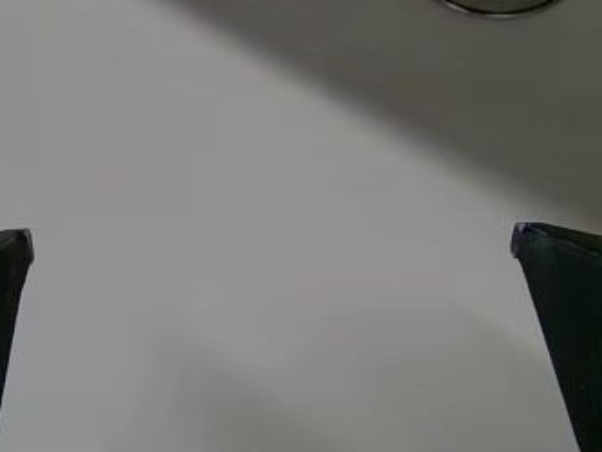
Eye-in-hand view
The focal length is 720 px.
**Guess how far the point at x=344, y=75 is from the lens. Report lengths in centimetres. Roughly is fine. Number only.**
23

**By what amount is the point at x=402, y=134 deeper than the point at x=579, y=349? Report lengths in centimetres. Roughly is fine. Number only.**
13

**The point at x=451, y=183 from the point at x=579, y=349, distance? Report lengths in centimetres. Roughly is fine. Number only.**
12

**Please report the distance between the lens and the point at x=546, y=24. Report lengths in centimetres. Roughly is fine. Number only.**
24

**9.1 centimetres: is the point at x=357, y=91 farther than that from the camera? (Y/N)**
Y

